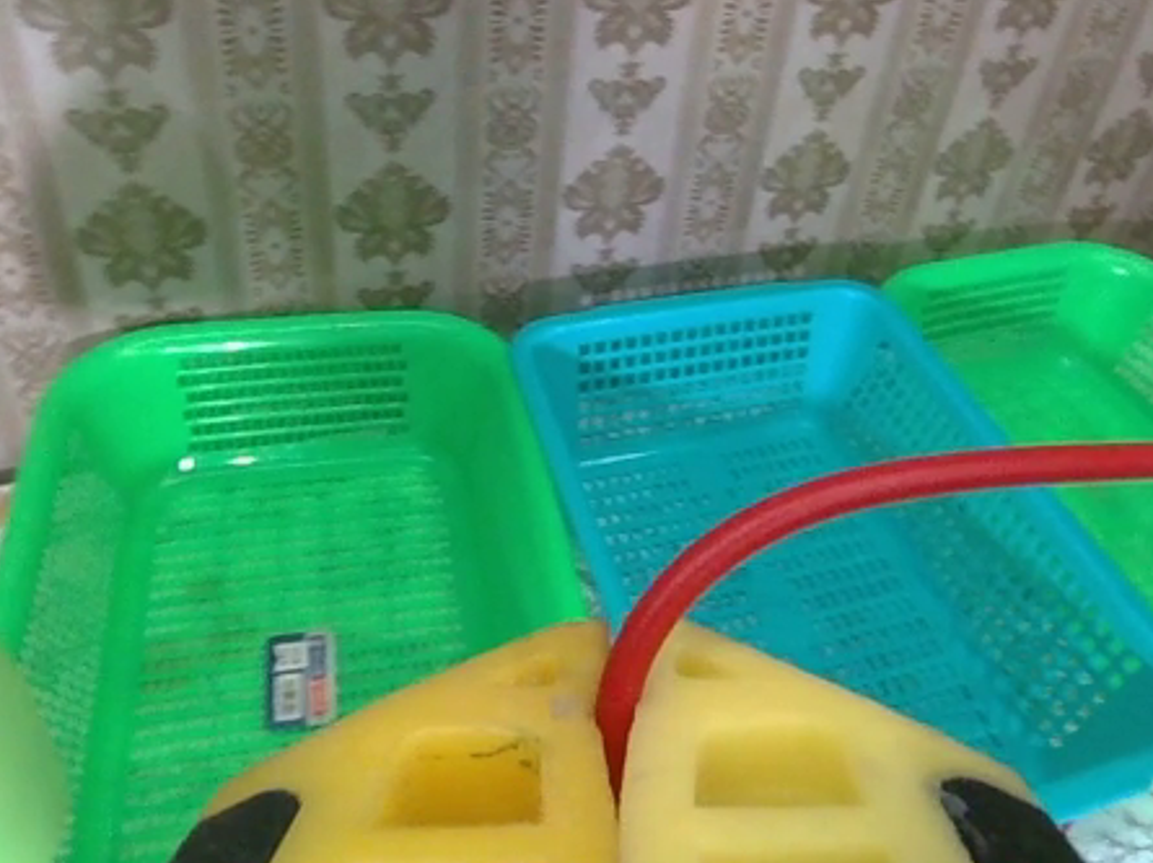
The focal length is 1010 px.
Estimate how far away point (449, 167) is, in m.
0.604
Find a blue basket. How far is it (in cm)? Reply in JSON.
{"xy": [972, 612], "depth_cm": 58.7}
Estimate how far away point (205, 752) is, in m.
0.497
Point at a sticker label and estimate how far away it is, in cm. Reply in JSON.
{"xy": [299, 656], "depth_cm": 54.2}
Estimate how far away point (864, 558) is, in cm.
63.8
